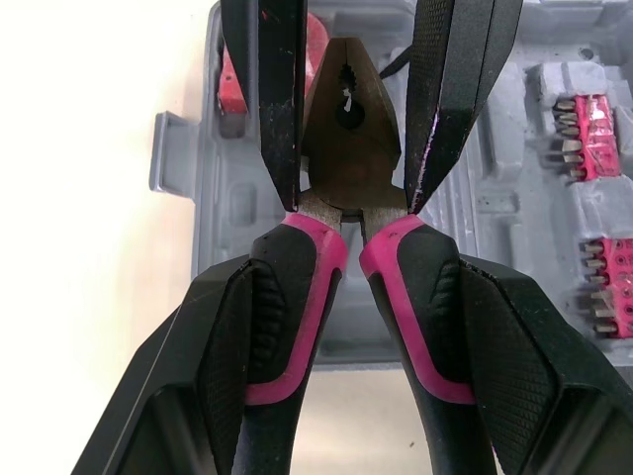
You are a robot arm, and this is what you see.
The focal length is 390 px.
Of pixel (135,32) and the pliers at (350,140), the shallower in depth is the pliers at (350,140).
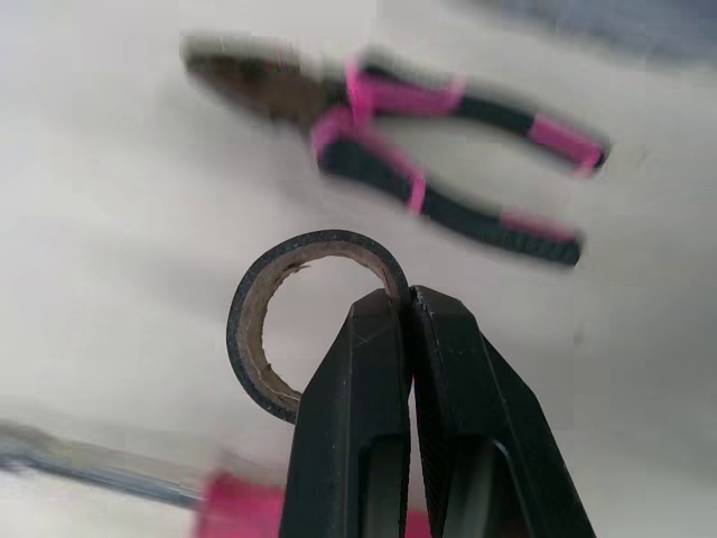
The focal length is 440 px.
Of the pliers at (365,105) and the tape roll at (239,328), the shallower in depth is the tape roll.
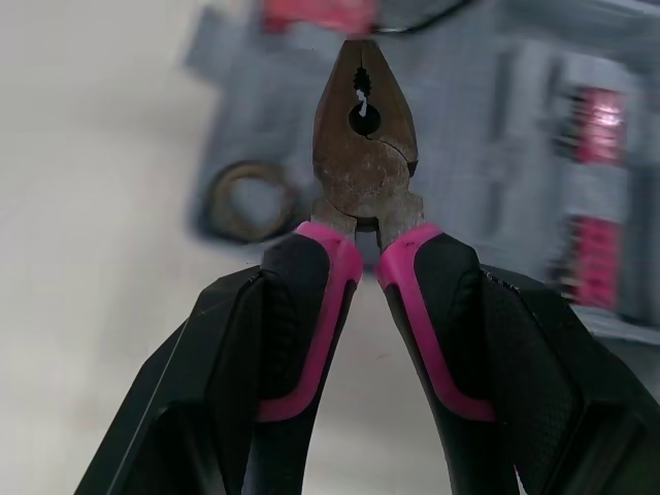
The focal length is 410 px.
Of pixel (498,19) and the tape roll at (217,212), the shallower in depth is the tape roll at (217,212).
